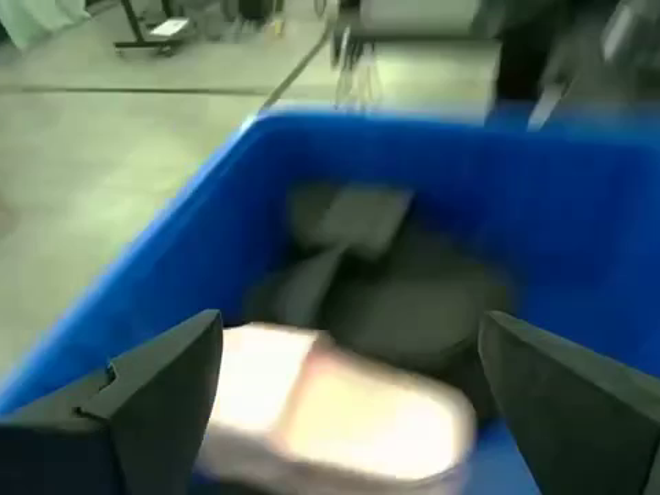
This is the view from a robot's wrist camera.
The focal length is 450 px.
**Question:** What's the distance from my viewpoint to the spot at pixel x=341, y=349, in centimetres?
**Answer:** 41.3 cm

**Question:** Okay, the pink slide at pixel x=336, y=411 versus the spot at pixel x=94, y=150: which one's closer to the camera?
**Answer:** the pink slide at pixel x=336, y=411

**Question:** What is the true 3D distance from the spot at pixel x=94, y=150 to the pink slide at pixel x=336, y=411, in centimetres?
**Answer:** 299.6 cm

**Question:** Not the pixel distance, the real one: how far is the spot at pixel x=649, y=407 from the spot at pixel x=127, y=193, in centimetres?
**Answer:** 263.5 cm

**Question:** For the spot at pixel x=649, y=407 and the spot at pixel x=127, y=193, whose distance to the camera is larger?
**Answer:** the spot at pixel x=127, y=193

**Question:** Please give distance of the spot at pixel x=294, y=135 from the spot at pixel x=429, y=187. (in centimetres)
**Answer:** 17.0 cm

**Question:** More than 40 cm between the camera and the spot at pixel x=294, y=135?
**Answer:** yes

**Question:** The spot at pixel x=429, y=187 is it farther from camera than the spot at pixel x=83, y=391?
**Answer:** yes

